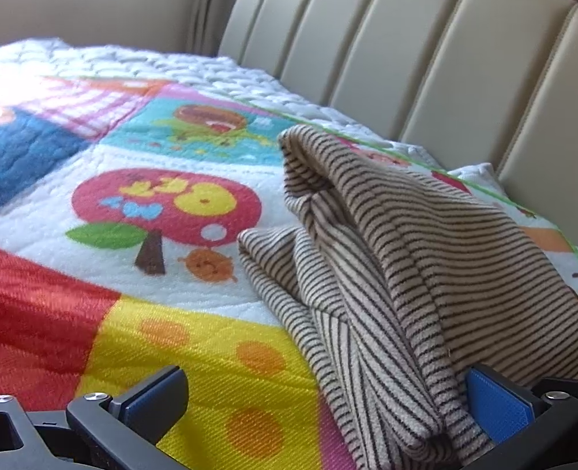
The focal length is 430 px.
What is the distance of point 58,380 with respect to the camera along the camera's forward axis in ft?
0.450

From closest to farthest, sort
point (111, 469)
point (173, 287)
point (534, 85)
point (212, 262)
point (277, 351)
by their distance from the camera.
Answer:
point (111, 469), point (277, 351), point (173, 287), point (212, 262), point (534, 85)

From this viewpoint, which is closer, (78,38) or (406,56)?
(406,56)

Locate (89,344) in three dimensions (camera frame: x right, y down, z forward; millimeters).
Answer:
(-79, 42, 153)

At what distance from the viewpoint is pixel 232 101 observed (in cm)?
57.7

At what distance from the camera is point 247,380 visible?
0.163 metres

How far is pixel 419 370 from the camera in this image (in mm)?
138

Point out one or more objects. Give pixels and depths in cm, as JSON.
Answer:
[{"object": "brown-and-cream striped knit garment", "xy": [380, 289], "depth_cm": 15.6}, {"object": "padded beige headboard", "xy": [524, 75], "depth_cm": 50.7}]

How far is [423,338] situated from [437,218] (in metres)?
0.059

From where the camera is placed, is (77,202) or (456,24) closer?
(77,202)

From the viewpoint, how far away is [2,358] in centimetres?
13.5

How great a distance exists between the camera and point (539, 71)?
0.488m

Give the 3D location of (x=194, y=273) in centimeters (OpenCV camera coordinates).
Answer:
(-5.1, 2.0, 22.9)

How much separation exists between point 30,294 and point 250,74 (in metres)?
0.871

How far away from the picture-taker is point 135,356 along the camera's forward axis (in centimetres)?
15.6

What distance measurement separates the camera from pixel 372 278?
0.524 ft

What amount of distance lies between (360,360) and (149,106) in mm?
442

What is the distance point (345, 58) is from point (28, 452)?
2.699 feet
